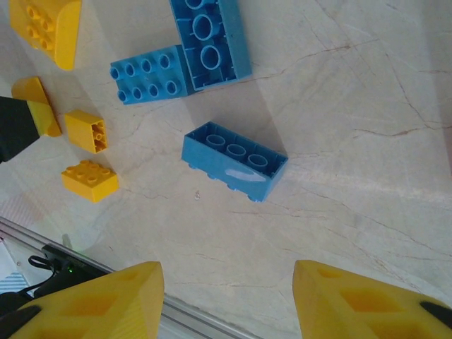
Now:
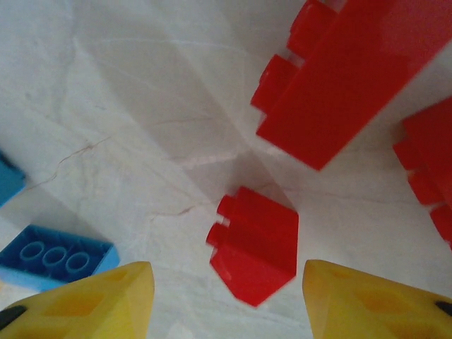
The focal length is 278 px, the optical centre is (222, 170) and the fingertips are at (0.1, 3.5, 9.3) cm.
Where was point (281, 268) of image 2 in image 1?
out of view
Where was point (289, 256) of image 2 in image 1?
out of view
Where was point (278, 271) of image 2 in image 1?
out of view
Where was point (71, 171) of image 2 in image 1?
[303, 70]
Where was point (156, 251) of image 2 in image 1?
[331, 174]
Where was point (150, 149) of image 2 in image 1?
[414, 59]
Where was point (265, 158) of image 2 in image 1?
out of view
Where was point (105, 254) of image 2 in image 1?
[281, 165]
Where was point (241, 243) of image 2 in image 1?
out of view
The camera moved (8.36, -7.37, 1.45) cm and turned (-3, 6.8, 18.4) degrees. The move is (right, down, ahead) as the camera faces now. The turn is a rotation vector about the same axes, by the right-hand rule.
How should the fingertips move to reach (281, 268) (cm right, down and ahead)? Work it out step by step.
Match in image 1: out of view, so can't triangulate
Estimated depth ≈ 9.8 cm
Right of the camera = (x − centre x) × depth ÷ focal length = (281 − 222) × 9.8 ÷ 278 = 2.1 cm
Down from the camera = (y − centre y) × depth ÷ focal length = (268 − 170) × 9.8 ÷ 278 = 3.5 cm
From the fingertips = (right, down, depth) − fingertips = (2.1, 3.5, 9.8) − (0.1, 3.5, 9.3) = (2.0, 0.0, 0.5) cm
Is that point where the fingertips would close? yes
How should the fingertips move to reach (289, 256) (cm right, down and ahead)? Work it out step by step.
Match in image 1: out of view, so can't triangulate
Estimated depth ≈ 10.3 cm
Right of the camera = (x − centre x) × depth ÷ focal length = (289 − 222) × 10.3 ÷ 278 = 2.5 cm
Down from the camera = (y − centre y) × depth ÷ focal length = (256 − 170) × 10.3 ÷ 278 = 3.2 cm
From the fingertips = (right, down, depth) − fingertips = (2.5, 3.2, 10.3) − (0.1, 3.5, 9.3) = (2.4, -0.3, 1.0) cm
Is that point where the fingertips would close? maybe
